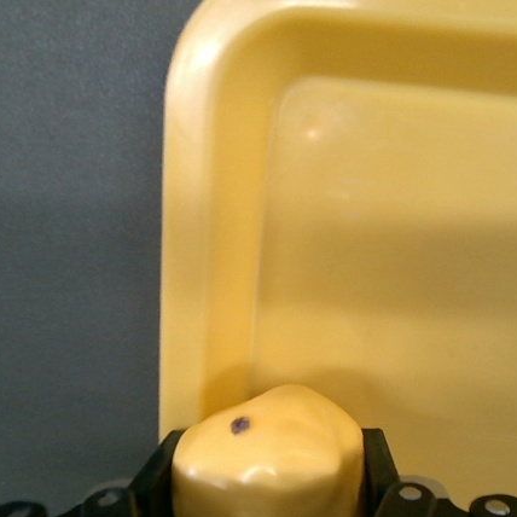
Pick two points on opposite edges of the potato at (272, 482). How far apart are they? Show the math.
Actual size ≈ 5.2 cm
Edge pixels: (172, 482), (364, 482)
Size in the image = 364 − 172 = 192 px
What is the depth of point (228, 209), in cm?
13.8
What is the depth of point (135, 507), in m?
0.110
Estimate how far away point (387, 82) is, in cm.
14.4
